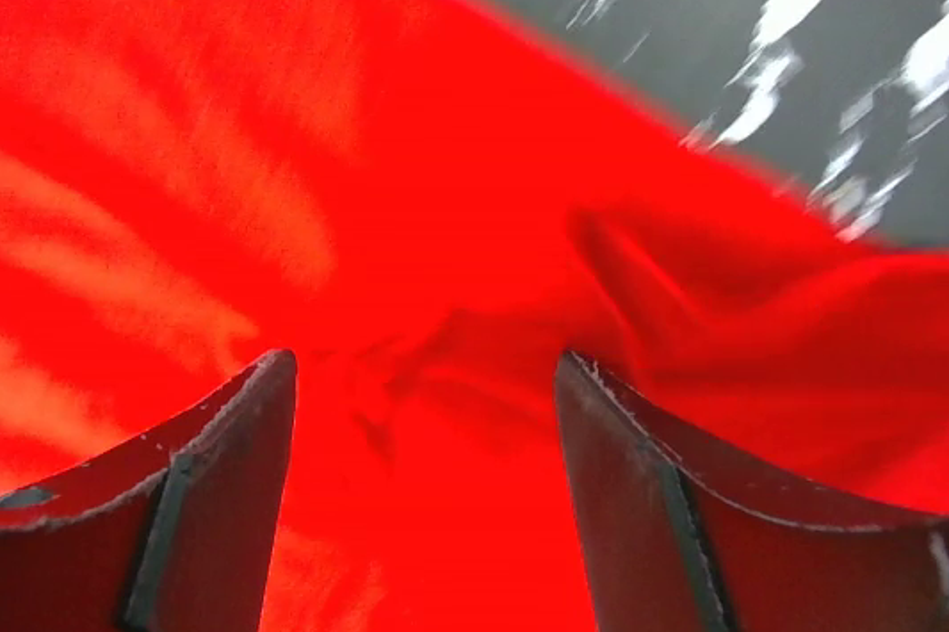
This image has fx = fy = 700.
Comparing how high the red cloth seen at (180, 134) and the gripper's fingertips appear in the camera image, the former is higher.
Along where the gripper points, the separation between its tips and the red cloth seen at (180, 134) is 63 millimeters.
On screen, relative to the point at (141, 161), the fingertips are lower.
